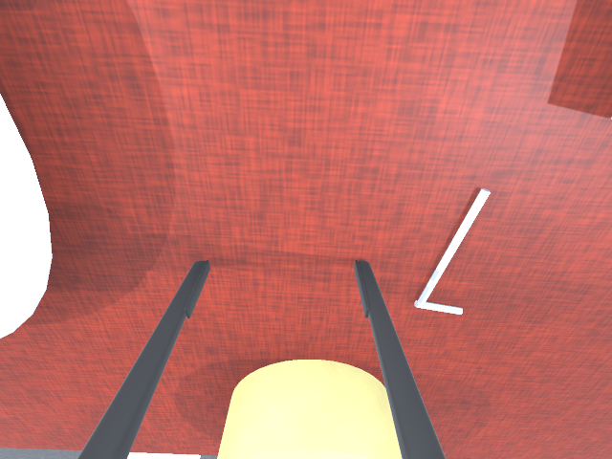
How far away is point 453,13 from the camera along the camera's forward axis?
0.09 m

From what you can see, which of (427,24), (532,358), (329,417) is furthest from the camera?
(532,358)

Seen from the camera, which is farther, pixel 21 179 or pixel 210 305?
pixel 210 305

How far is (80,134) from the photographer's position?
0.11 meters

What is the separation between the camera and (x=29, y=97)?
0.10 metres

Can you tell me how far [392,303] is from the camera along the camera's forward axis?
152mm

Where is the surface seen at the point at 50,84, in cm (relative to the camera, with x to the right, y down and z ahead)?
(-9.0, -5.1, 9.9)

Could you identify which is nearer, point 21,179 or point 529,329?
point 21,179

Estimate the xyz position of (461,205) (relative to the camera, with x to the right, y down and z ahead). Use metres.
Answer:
(0.066, -0.010, 0.121)

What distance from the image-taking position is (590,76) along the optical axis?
0.10 meters

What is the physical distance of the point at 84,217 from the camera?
4.99 inches

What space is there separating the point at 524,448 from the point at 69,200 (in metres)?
0.36

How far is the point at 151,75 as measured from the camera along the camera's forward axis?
0.318 ft

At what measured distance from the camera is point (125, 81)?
98 millimetres

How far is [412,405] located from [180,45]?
13.1 centimetres

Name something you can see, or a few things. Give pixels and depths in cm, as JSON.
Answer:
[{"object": "hex key", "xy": [448, 256], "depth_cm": 13.1}]

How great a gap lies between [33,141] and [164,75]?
2.40 inches

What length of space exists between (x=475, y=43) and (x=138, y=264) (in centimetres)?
16.5
